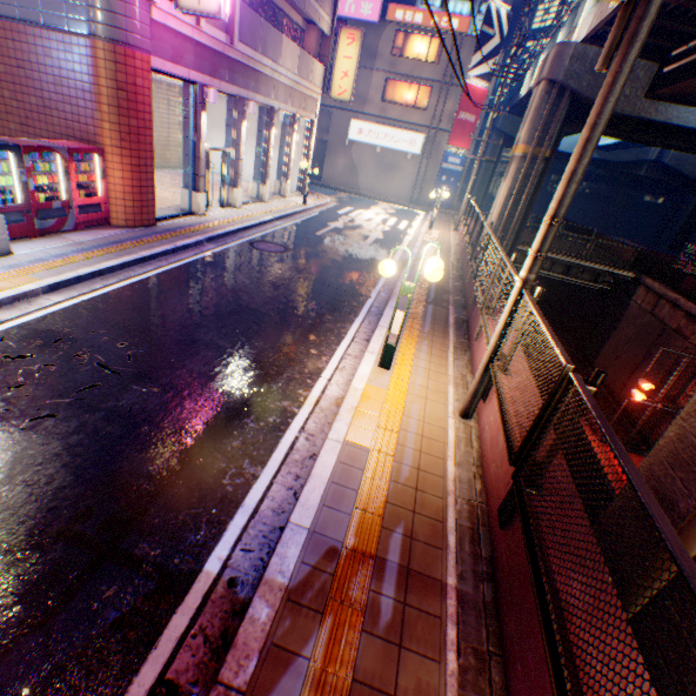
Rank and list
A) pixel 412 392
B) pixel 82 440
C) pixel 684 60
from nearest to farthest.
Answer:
pixel 82 440 < pixel 412 392 < pixel 684 60

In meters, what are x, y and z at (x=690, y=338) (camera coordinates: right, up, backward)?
(15.01, 0.46, -16.89)

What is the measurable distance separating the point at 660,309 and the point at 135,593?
2430 centimetres

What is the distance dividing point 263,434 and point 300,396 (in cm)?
107

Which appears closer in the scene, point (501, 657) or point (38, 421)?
point (501, 657)

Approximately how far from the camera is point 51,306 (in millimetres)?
6898

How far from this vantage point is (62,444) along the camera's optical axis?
4.36m

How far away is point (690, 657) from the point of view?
10.7 feet

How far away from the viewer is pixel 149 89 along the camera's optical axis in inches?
396

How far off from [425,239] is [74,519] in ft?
60.5

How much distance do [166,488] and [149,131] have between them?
10635 millimetres

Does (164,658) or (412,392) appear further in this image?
(412,392)

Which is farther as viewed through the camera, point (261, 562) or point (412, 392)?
point (412, 392)

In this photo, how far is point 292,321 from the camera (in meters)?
8.43

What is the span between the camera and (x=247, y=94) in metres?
14.7

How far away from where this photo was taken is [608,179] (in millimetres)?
73012

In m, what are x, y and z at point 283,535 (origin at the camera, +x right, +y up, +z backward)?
(-0.64, -1.86, -3.76)

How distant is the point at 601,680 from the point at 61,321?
8.21m

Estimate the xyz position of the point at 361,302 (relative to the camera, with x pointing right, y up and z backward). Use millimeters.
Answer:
(359, 1253, -10309)

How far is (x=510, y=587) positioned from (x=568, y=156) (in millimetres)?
49289

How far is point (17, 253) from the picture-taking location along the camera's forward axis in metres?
8.07

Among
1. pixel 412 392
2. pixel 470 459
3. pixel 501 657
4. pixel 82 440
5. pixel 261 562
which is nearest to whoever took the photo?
pixel 501 657

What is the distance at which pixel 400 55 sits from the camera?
28.6 m
